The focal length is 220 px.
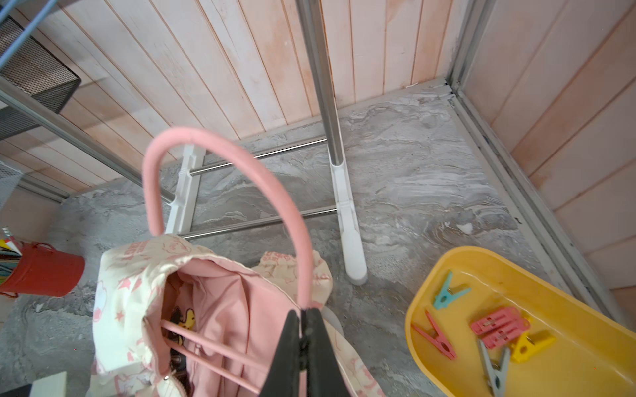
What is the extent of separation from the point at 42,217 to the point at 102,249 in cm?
28.9

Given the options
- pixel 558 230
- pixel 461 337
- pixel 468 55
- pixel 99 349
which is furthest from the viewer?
pixel 468 55

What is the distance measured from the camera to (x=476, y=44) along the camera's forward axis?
17.51 inches

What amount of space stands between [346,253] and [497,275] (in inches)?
7.95

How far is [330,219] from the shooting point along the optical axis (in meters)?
0.43

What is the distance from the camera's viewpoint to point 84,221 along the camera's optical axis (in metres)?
0.63

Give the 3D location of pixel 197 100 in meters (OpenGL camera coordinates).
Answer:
(-0.257, 0.212, -0.531)

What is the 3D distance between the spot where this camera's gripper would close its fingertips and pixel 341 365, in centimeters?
15.3

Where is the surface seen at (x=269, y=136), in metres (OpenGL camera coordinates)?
(-0.092, 0.144, -0.577)

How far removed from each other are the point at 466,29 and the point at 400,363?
0.57 metres

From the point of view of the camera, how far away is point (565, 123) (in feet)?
1.09

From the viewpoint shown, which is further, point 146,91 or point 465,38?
point 146,91

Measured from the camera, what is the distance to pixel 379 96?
55.4cm

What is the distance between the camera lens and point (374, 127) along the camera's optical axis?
1.648 feet

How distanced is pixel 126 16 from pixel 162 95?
5.74 inches

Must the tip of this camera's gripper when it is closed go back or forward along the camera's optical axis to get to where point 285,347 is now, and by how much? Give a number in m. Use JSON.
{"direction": "back", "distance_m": 0.024}

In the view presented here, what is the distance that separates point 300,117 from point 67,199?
77.4 centimetres

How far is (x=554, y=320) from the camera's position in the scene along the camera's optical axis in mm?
279

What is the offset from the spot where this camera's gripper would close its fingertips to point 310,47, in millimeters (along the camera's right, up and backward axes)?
(5, 203, -149)

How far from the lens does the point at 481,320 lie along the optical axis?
0.972 ft

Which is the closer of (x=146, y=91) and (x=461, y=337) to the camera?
(x=461, y=337)

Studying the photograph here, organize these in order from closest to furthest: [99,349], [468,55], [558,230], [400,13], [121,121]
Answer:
[99,349], [558,230], [400,13], [468,55], [121,121]

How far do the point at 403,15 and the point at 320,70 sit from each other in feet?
0.97

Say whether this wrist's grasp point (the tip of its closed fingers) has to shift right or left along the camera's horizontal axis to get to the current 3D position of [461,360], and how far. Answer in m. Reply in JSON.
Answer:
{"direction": "right", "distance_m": 0.205}

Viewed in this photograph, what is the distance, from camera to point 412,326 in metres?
0.29

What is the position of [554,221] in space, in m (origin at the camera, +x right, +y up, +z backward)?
(0.415, -0.041, -0.369)
